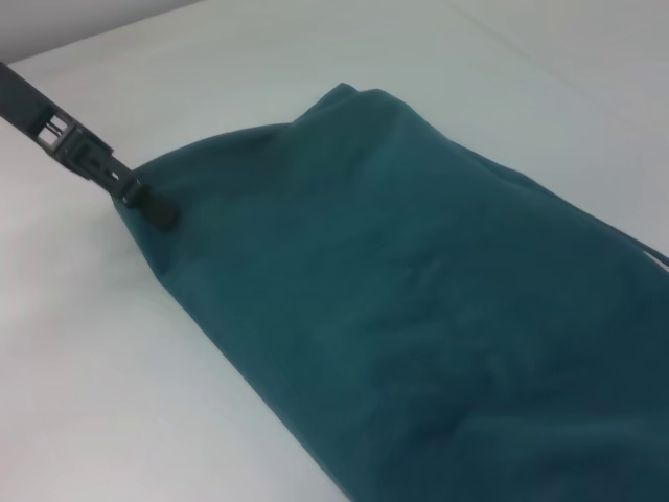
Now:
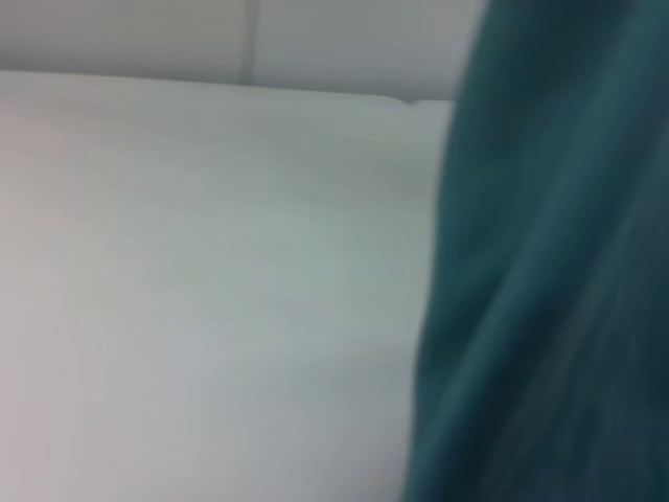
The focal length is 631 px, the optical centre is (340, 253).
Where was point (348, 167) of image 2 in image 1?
[320, 41]
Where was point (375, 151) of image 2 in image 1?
[342, 15]
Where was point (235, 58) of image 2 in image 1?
out of view
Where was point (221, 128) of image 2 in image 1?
[207, 44]
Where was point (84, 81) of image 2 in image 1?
[89, 43]
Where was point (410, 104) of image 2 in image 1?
out of view
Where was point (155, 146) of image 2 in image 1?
[160, 80]
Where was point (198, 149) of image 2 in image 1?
[193, 70]
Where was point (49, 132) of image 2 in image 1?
[78, 97]
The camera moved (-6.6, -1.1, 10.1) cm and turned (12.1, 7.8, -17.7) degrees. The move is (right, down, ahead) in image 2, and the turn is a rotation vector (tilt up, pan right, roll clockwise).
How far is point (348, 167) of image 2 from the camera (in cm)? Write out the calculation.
In image 1: (320, 41)
Lens distortion: small
Corrected for the turn = (320, 41) rotated by (-12.1, -7.8, 17.7) degrees = (280, 170)
Shift in x = 280 - 348 = -68 px
Pixels from centre = 280 - 340 = -60 px
Depth = (focal length × move right - pixels from centre × move ahead) / shift = (631 × (-6.6) - (-60) × 10.1) / (-68) = (-4164.6 - (-606)) / (-68) = -3558.6 / (-68) = 52.3 cm
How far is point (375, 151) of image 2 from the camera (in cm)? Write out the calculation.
In image 1: (342, 15)
Lens distortion: small
Corrected for the turn = (342, 15) rotated by (-12.1, -7.8, 17.7) degrees = (308, 154)
Shift in x = 308 - 375 = -67 px
Pixels from centre = 308 - 340 = -32 px
Depth = (focal length × move right - pixels from centre × move ahead) / shift = (631 × (-6.6) - (-32) × 10.1) / (-67) = (-4164.6 - (-323.2)) / (-67) = -3841.4 / (-67) = 57.3 cm
